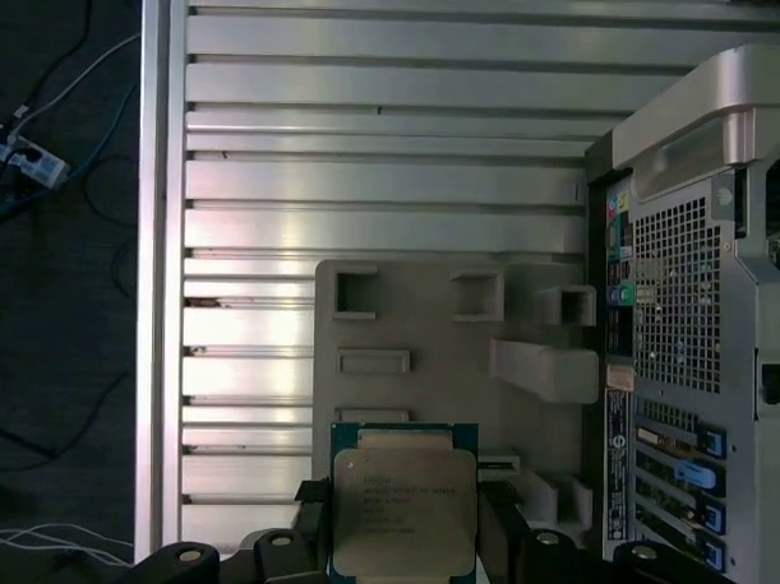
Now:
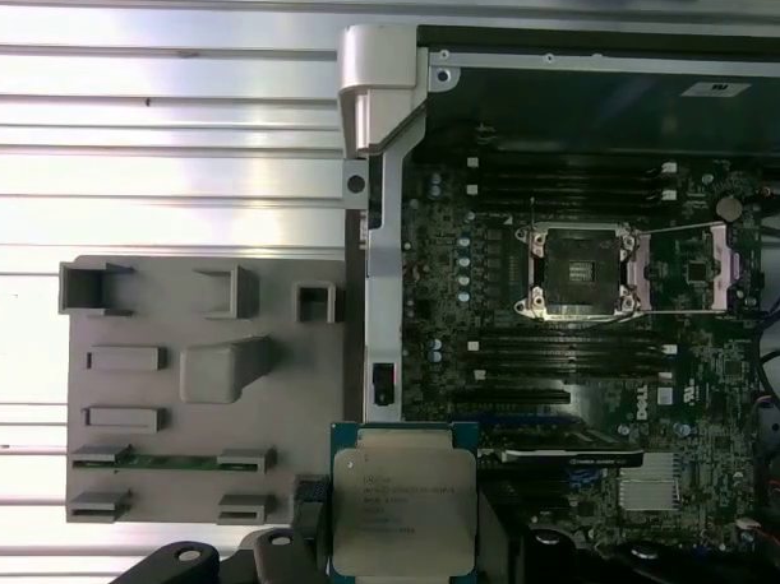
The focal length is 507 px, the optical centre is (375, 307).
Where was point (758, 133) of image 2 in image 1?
out of view
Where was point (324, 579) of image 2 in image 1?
on the gripper
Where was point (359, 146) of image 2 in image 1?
[730, 160]
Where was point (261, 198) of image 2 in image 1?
[495, 204]
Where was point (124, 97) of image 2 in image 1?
[360, 104]
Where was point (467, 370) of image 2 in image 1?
hidden
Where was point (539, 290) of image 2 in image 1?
hidden
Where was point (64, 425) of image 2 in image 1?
[308, 426]
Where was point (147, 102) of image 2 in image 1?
[378, 110]
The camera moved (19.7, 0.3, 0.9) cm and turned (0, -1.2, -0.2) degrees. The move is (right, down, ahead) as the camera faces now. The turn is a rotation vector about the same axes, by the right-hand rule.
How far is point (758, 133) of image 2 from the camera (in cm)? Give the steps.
In image 1: out of view, so can't triangulate
Depth by eye ~ 34.2 cm
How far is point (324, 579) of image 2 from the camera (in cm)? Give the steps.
In image 1: it moves with the camera, so can't triangulate
Depth by eye ~ 9.1 cm
